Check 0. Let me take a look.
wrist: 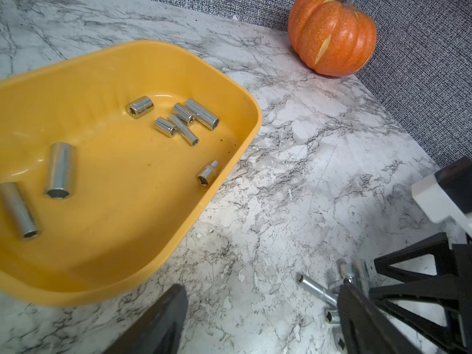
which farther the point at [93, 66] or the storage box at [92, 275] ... The point at [93, 66].
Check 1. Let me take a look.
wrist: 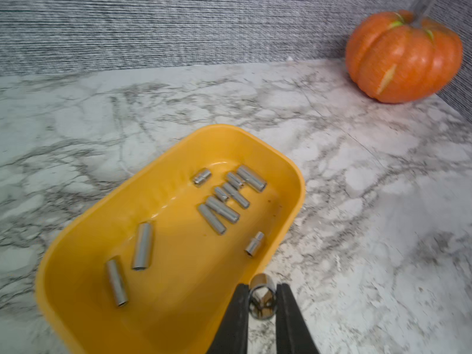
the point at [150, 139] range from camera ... 12.8 in.
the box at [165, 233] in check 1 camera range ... 9.7 in.
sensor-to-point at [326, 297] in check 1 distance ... 8.4 in.
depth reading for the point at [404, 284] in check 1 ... 8.6 in.
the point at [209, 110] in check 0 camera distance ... 10.8 in.
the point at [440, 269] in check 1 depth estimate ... 9.0 in.
